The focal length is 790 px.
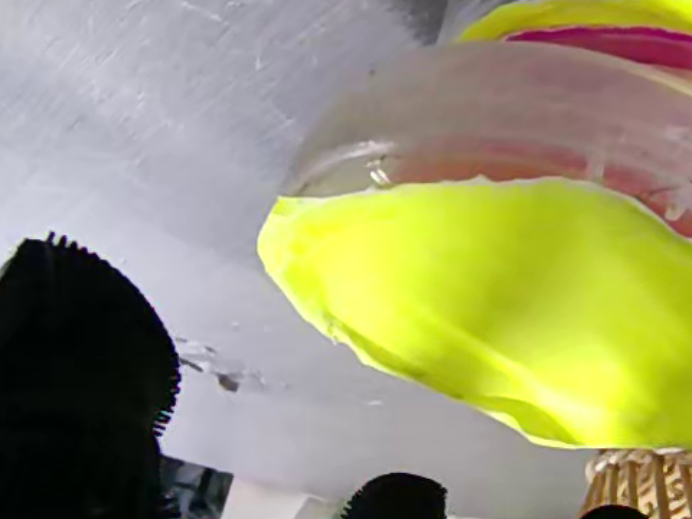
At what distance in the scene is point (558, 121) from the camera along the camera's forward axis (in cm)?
9.2

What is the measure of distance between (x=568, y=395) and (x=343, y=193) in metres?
0.060

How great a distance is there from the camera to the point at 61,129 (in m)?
0.243

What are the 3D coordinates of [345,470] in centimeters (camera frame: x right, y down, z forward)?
(0.0, 21.8, 81.3)

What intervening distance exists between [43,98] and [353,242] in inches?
5.50

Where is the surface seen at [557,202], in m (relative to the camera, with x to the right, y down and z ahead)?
(0.025, -0.007, 0.093)

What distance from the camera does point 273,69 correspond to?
0.600 ft

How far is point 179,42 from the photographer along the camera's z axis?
0.184 meters

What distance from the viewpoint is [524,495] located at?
70.8 centimetres

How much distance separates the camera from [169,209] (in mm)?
280

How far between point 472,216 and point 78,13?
11.9 cm

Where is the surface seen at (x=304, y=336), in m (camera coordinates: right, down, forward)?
(-0.017, 0.037, 0.378)

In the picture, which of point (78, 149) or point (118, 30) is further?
point (78, 149)

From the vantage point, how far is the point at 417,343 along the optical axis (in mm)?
143

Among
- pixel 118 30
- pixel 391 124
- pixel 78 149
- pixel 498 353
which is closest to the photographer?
pixel 391 124

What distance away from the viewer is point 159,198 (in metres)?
0.271

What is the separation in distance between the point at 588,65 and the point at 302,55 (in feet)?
0.297

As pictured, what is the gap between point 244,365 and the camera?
473 millimetres

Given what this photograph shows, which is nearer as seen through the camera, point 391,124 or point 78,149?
point 391,124

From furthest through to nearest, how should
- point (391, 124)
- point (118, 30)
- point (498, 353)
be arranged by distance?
point (118, 30) > point (498, 353) > point (391, 124)

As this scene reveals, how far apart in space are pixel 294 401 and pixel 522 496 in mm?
292

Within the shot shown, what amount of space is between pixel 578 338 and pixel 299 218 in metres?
0.046
